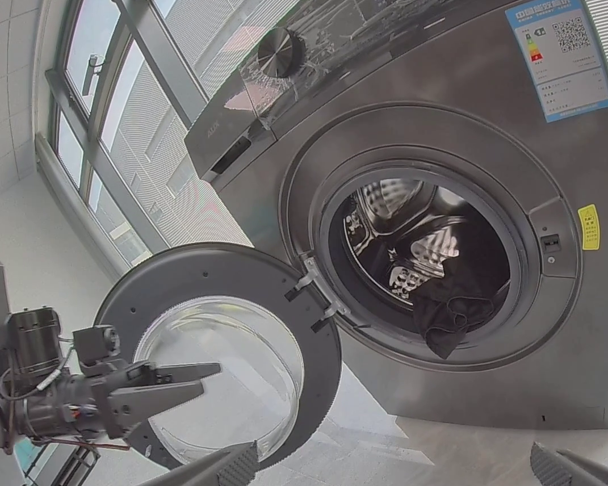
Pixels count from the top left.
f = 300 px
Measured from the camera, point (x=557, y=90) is 18.2 cm away.
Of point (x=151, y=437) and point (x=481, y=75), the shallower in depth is point (x=481, y=75).
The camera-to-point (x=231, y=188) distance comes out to 52.9 cm.
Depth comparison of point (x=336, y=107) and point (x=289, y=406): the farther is point (x=289, y=406).
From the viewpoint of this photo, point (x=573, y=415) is 32.0 cm away.
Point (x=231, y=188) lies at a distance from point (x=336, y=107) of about 26.0 cm.
